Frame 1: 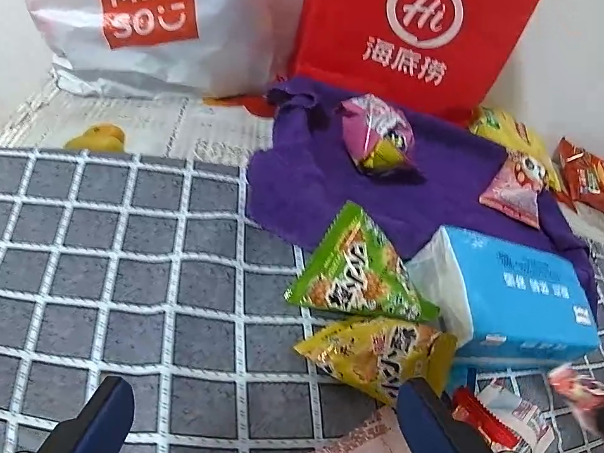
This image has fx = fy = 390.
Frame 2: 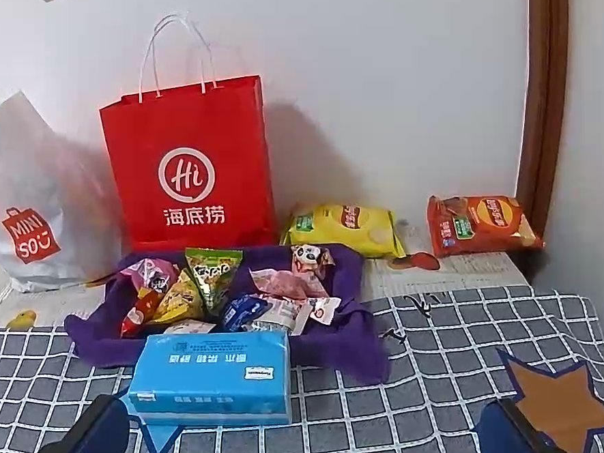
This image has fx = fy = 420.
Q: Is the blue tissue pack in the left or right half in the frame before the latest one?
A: right
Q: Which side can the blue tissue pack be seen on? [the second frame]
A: left
